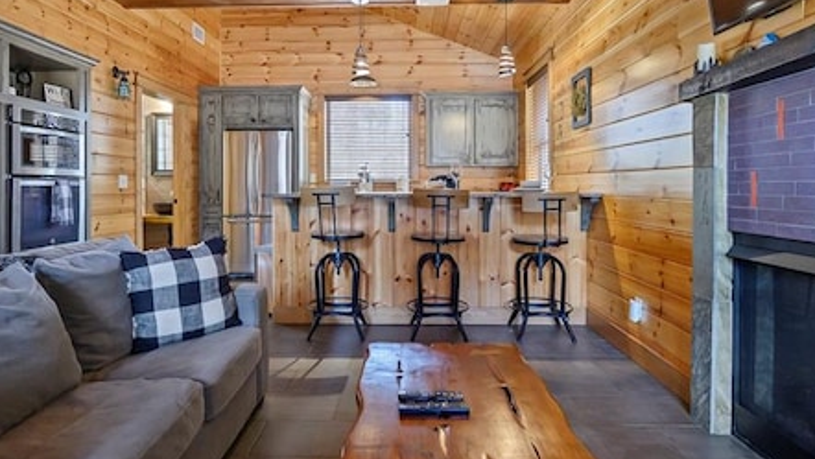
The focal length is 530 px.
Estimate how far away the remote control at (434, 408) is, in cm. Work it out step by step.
Opposite edges: (398, 409), (470, 409)
True size across the line of sight ≈ 21.9 cm
Size in pixels = 470 - 398 = 72 px
Distance = focal length * true size / size in pixels = 530 * 21.9 / 72 = 161.2 cm
